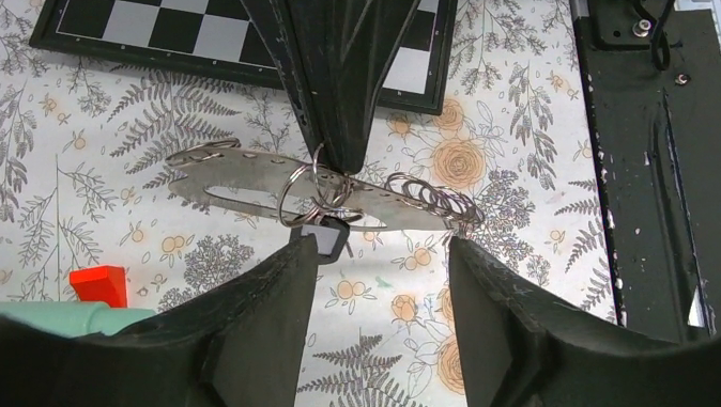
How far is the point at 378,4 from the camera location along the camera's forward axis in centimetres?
15.5

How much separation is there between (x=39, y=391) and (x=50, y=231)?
36.5cm

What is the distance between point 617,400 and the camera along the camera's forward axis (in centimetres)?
4.6

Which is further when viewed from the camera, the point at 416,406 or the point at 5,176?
the point at 5,176

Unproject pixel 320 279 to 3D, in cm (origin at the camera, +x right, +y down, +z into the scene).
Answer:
(-2.8, 5.5, 33.5)

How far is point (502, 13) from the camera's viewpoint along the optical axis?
38.1 centimetres

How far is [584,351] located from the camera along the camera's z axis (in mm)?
51

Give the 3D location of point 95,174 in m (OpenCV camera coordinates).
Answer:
(-0.199, -0.022, 0.354)

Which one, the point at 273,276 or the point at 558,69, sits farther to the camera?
the point at 558,69

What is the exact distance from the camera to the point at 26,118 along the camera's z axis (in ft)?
1.20

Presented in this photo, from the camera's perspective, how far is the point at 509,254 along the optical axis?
0.34 metres

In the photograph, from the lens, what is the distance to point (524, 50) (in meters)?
0.37

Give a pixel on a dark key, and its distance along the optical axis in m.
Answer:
(328, 238), 0.160 m

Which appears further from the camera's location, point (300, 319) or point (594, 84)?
point (594, 84)

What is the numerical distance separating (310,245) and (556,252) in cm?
25.2

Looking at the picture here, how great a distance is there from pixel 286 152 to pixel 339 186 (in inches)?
8.37

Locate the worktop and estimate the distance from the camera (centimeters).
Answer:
(528, 123), 35.9 centimeters

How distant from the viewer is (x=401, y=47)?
0.35 m

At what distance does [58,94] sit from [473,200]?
334mm
